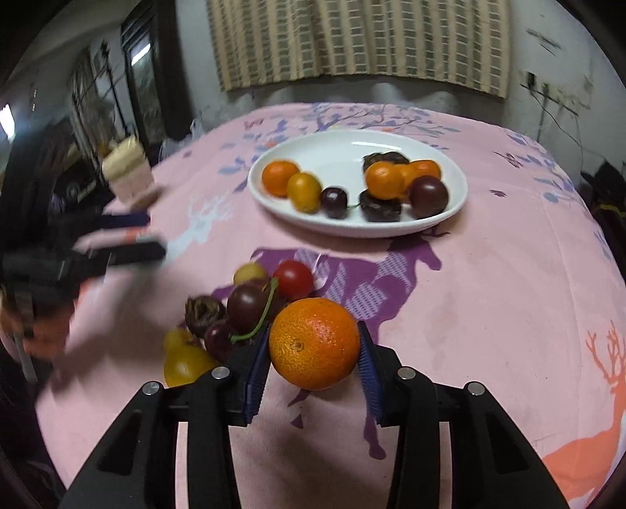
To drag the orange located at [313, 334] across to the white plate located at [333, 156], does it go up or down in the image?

up

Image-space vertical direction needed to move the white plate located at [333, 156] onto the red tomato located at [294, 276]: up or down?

down

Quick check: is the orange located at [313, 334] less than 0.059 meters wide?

yes

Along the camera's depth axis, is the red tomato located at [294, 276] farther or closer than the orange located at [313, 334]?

farther

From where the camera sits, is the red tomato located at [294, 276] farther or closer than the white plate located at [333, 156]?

closer

